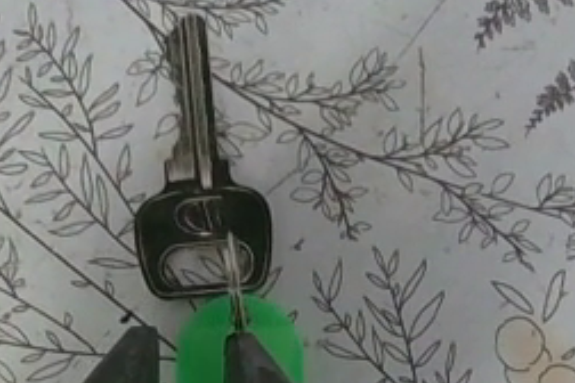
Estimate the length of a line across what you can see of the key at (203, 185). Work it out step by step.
Actual span ≈ 5.1 cm
Opposite edges: (203, 21), (203, 295)
Span in pixels = 295 - 21 = 274 px
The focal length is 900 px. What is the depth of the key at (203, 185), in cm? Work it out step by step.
Depth = focal length × actual span / span in pixels = 900 × 5.1 / 274 = 16.8 cm
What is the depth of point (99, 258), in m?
0.161
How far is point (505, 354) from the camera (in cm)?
15.8
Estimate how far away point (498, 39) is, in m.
0.164
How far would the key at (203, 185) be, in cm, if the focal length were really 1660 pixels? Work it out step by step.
Depth = focal length × actual span / span in pixels = 1660 × 5.1 / 274 = 30.9 cm
